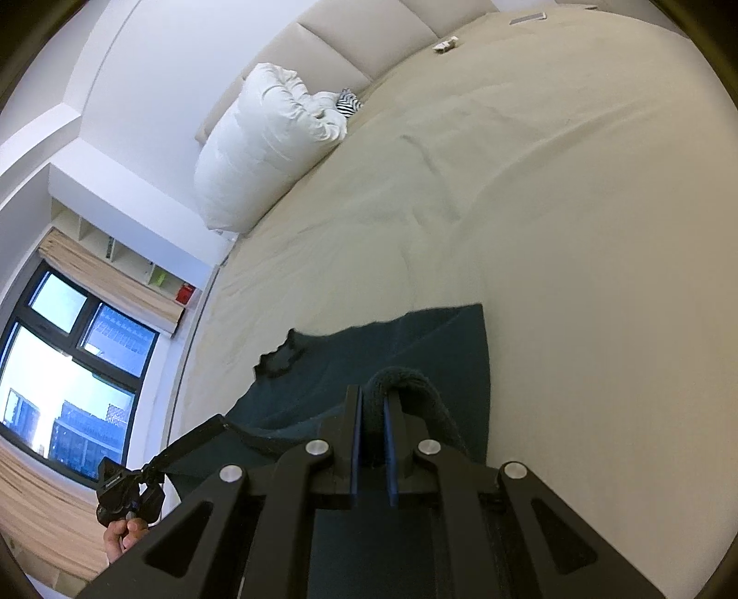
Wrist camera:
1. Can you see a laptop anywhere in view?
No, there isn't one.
2. distance from camera to the surface at (262, 472)? Round it.
About 7 cm.
3. Is the large white pillow at (262, 147) farther from the camera than the surface at (489, 416), or is it the other way around?
The large white pillow at (262, 147).
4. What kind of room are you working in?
It looks like a bedroom with a large bed.
5. How far back from the lens is the surface at (387, 77)? Round it.
About 99 cm.
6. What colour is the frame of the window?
The window frame is black.
